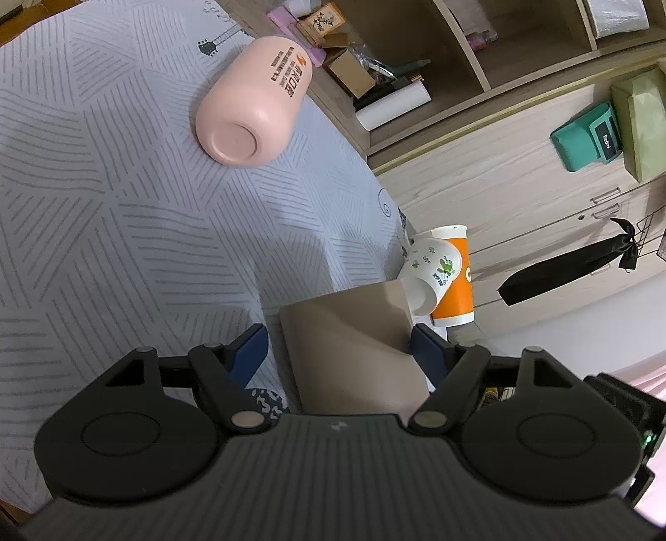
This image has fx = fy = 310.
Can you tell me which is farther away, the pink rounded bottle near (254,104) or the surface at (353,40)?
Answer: The surface at (353,40) is the farther one.
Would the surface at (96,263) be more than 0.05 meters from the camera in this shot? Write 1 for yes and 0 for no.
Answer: 1
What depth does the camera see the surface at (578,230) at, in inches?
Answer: Roughly 28.0 inches.
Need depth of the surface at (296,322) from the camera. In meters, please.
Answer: Close to 0.154 meters.
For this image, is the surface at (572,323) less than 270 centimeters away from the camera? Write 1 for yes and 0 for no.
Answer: 1
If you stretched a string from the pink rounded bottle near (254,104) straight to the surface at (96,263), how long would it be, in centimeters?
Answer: 11.3 centimeters
